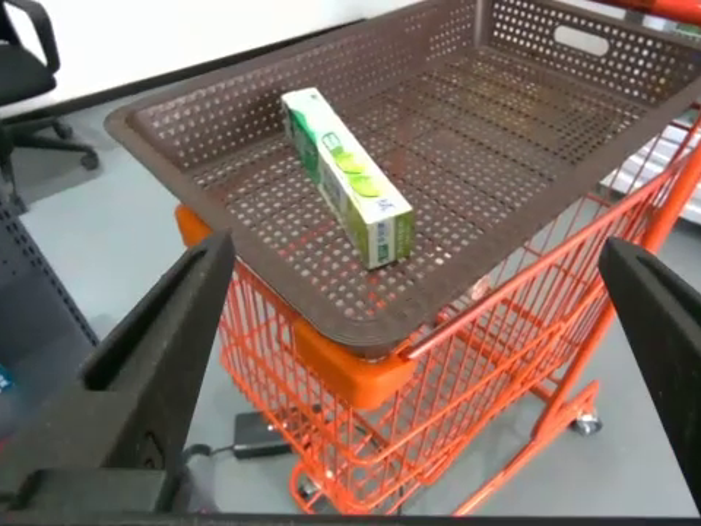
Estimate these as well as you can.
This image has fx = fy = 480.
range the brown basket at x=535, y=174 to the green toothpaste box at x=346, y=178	0.181 metres.
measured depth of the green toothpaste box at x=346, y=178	0.388 metres.
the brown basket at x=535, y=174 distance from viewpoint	0.432 metres.
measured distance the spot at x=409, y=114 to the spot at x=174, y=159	0.242 metres.
